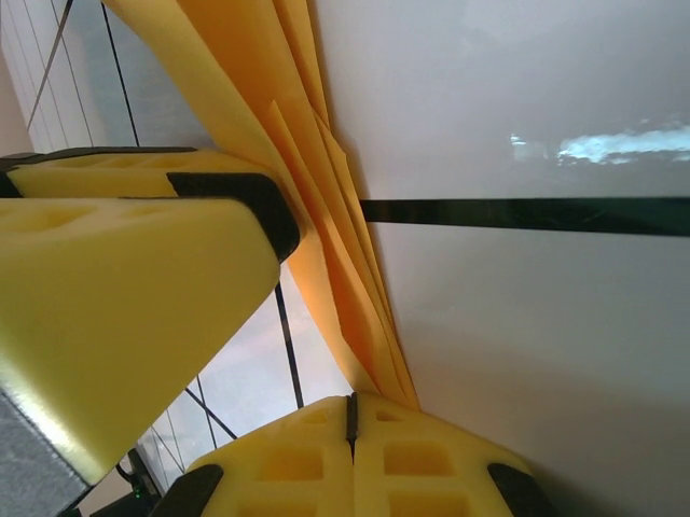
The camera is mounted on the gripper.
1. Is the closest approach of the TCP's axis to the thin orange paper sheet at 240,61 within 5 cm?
no
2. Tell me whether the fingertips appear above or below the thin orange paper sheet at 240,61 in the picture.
below
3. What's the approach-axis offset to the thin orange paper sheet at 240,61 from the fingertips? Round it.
2 cm
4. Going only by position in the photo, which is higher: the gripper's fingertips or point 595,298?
point 595,298
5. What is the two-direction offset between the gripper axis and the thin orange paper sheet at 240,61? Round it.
left: 2 cm; up: 7 cm
